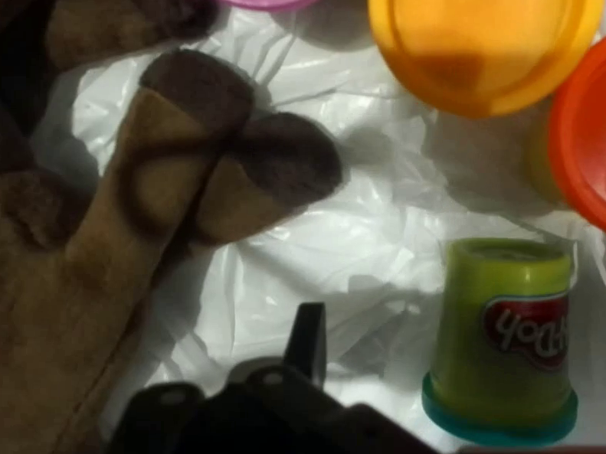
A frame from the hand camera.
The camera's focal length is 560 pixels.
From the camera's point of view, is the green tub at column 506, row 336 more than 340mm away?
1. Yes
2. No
2.
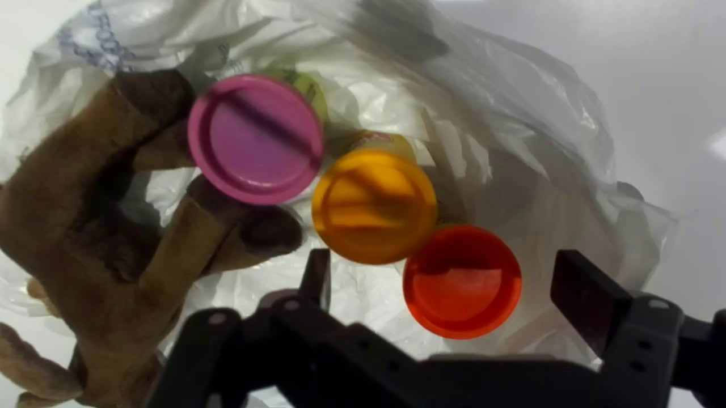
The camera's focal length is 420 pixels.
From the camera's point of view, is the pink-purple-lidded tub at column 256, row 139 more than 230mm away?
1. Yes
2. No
2.
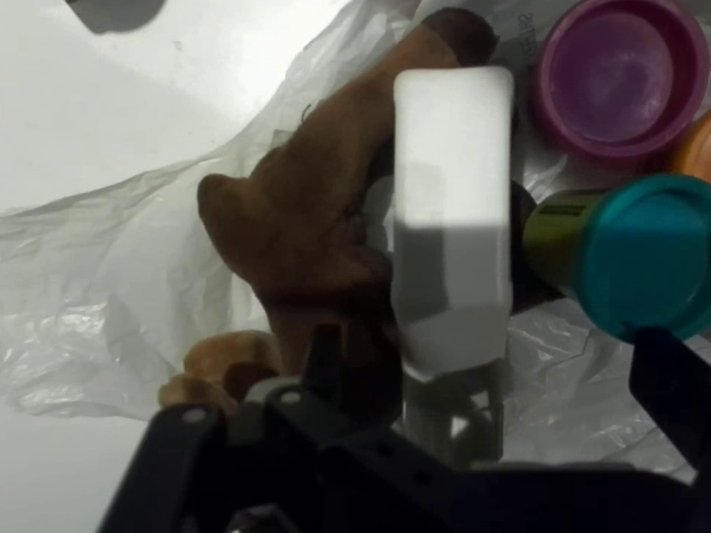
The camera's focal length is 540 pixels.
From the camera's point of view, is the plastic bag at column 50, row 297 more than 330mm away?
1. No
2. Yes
1.
